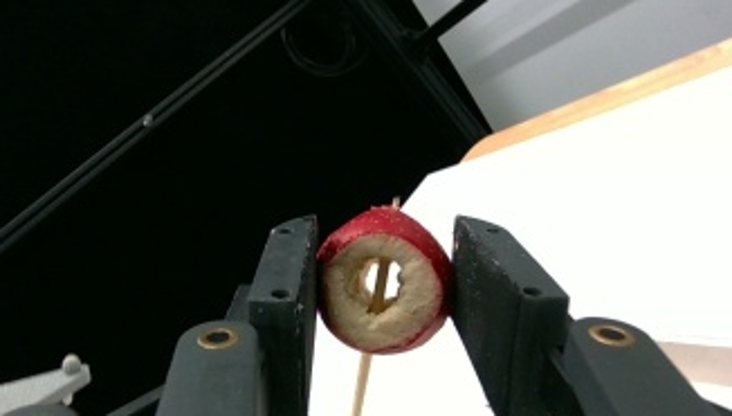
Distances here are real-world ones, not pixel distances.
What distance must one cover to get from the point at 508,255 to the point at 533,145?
0.414 m

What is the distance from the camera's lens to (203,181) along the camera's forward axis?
4.018ft

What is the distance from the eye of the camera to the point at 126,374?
1085 millimetres

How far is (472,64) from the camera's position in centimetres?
169.8

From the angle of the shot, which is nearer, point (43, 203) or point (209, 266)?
point (43, 203)

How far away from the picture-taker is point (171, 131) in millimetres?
1194

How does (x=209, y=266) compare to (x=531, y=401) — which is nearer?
(x=531, y=401)

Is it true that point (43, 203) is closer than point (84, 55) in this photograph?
Yes

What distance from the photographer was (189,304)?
1.175m

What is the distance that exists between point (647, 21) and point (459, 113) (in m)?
0.539

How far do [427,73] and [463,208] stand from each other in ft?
3.593

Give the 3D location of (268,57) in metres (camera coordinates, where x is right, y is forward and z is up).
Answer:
(-0.272, 1.357, 0.417)

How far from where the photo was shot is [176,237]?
1176 millimetres

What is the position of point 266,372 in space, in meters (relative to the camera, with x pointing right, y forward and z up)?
(-0.015, 0.071, -0.024)

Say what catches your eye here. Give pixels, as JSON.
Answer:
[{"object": "skewer", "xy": [355, 405]}, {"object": "fruit", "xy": [385, 282]}]

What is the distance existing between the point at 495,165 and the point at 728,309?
314 millimetres

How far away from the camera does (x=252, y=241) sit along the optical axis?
1275mm

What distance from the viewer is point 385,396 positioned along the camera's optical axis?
1.027 feet
